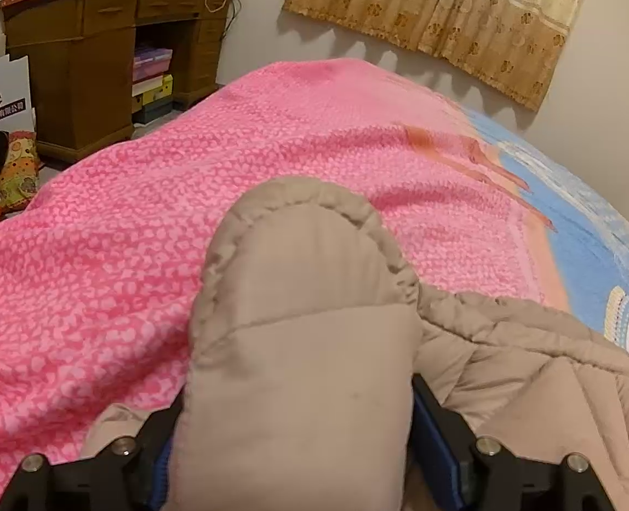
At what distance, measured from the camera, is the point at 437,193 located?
0.28 meters

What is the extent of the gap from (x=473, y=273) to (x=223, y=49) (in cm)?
202.7

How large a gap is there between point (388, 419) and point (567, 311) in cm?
28.0

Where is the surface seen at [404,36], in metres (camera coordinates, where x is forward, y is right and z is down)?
(1.402, 0.462, -1.118)

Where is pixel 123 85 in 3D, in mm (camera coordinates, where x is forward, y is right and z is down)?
(1052, -735, -701)

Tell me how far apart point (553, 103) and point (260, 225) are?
2035 millimetres

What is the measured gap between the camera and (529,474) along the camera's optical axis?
5.9 cm

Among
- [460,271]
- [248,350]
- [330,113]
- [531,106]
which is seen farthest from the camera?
[531,106]

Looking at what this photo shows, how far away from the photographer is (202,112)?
0.28 metres

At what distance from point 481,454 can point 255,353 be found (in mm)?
61

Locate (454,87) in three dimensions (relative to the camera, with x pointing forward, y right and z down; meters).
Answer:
(1.543, 0.753, -0.918)

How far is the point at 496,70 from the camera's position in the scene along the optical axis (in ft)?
4.44

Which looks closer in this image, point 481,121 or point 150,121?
point 481,121

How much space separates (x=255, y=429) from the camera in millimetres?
61

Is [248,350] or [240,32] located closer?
[248,350]

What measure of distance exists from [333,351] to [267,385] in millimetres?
18

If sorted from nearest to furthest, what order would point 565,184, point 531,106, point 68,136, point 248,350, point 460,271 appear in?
point 248,350 → point 460,271 → point 565,184 → point 68,136 → point 531,106

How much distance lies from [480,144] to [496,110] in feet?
4.35

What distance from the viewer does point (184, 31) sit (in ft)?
4.29

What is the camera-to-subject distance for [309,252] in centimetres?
9.2

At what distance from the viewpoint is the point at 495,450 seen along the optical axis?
65mm

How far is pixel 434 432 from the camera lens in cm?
7.7

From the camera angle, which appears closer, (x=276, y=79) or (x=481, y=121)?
(x=276, y=79)
